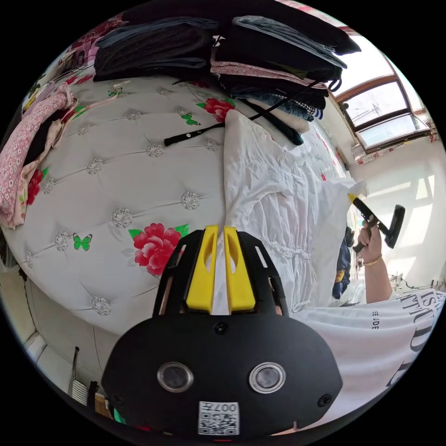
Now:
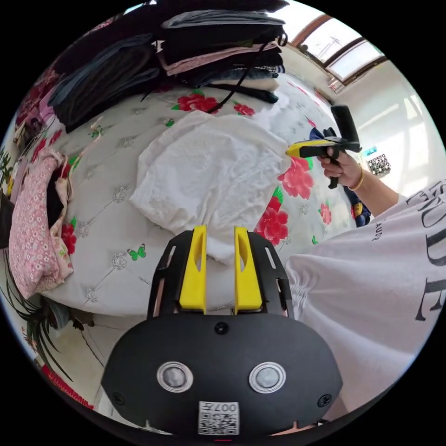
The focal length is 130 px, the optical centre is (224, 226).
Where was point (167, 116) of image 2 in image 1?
[187, 108]
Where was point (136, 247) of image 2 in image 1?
[83, 235]
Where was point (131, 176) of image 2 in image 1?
[116, 151]
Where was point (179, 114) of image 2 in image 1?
[200, 112]
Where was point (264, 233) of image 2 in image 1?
hidden
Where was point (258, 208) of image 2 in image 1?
hidden
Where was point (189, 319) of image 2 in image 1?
on the gripper
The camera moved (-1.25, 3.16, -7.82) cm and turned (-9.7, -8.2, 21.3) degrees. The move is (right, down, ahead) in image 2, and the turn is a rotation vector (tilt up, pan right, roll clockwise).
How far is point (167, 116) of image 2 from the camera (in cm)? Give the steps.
Match in image 1: (187, 108)
Lens distortion: too large to triangulate
Depth by eye: about 37.5 cm
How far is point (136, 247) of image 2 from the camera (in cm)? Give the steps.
Match in image 1: (83, 235)
Lens distortion: too large to triangulate
Depth by eye: about 30.1 cm
